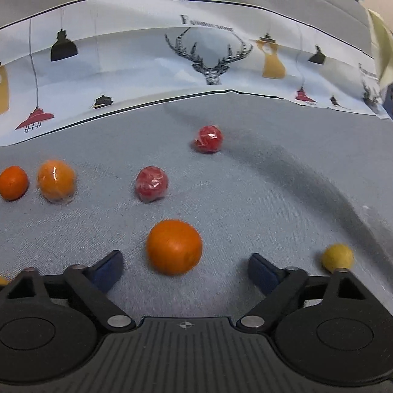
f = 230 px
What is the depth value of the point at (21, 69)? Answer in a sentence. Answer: The estimated depth of the point at (21, 69) from the camera is 0.290 m.
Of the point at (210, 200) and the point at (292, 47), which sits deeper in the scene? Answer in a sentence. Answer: Between the point at (210, 200) and the point at (292, 47), the object deeper in the scene is the point at (292, 47).
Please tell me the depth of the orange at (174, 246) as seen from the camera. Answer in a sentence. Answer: Seen from the camera, the orange at (174, 246) lies at a depth of 0.125 m.
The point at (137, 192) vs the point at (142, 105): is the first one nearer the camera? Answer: yep
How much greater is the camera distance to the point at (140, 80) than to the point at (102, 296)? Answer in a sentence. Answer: Taking the point at (102, 296) as the reference, the point at (140, 80) is farther away by 0.318 m.
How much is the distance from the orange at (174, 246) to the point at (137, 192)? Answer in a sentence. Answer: The segment joining the orange at (174, 246) and the point at (137, 192) has a length of 0.090 m.
